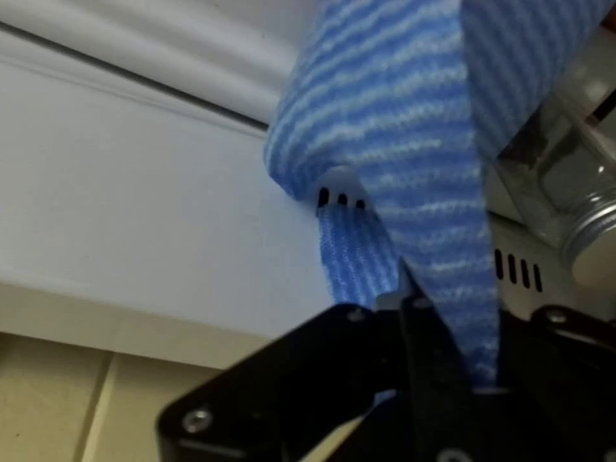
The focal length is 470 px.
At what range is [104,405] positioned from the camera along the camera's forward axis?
0.23 meters

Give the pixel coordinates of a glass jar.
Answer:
(587, 192)

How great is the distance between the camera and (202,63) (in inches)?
9.10

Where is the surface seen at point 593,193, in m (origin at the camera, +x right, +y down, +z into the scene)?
(0.108, -0.014, 0.173)

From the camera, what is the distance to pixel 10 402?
0.22m

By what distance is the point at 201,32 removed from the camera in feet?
0.74

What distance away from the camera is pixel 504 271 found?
27.5 cm

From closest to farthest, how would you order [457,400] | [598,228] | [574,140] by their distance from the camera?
1. [457,400]
2. [598,228]
3. [574,140]

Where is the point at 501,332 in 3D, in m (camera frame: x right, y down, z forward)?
(0.044, 0.023, 0.104)

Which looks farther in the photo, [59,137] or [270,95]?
[270,95]

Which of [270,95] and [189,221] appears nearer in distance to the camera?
[189,221]

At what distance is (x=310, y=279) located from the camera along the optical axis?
223mm

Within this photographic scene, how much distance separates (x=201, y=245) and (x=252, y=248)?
0.076 ft

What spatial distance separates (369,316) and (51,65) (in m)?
0.19

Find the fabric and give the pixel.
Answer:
(407, 128)

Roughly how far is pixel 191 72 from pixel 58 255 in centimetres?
10.6

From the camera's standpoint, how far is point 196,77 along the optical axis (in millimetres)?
232

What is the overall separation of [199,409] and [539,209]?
16.7 centimetres

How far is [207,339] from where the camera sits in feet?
0.66
